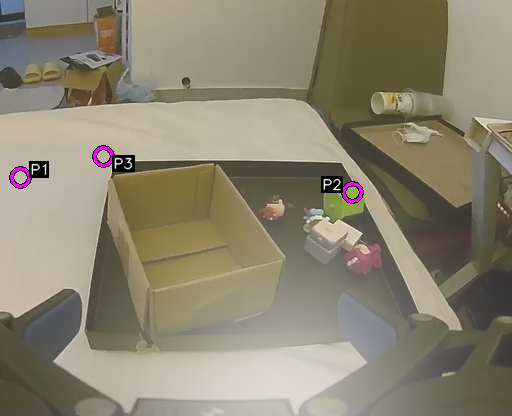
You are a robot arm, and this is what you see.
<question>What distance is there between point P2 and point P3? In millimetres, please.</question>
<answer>My estimate is 445 mm.</answer>
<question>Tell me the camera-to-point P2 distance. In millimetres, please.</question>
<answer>Close to 629 mm.</answer>
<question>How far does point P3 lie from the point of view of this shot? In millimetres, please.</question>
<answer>686 mm from the camera.</answer>
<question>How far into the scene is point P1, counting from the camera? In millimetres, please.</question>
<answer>The camera is 606 mm from point P1.</answer>
